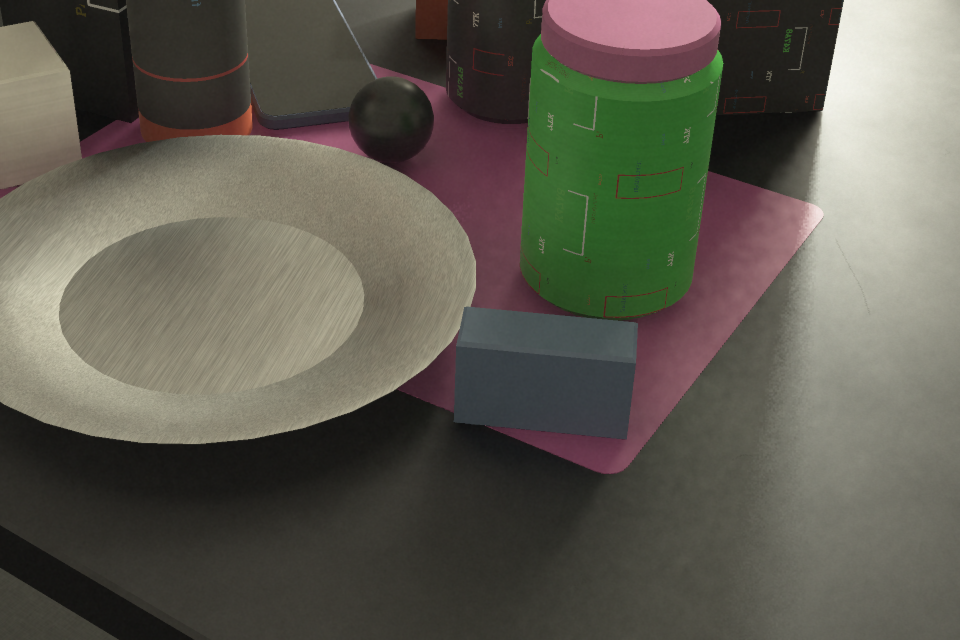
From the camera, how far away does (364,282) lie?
0.68m

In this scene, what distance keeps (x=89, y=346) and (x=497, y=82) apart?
0.26 m

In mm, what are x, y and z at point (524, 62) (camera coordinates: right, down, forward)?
(23, -131, 782)

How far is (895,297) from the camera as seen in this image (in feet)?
2.28

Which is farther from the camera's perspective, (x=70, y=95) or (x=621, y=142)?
(x=70, y=95)

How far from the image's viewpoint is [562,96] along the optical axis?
61.3cm

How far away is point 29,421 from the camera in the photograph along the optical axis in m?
0.61

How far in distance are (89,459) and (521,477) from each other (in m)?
0.17

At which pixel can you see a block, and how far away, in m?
(545, 372), 0.592 m

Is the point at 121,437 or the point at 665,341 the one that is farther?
the point at 665,341

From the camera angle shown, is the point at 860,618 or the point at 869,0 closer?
the point at 860,618

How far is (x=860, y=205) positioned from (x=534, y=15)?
18.8cm

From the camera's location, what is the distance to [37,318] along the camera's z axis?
2.126ft

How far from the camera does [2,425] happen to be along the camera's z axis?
60.4cm

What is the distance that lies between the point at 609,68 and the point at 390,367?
147 mm

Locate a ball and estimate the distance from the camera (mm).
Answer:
(391, 119), 744 mm

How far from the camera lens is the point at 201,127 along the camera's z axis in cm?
76.4

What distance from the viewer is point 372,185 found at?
0.72 m

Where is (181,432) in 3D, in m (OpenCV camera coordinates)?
(-0.112, 0.042, 0.576)
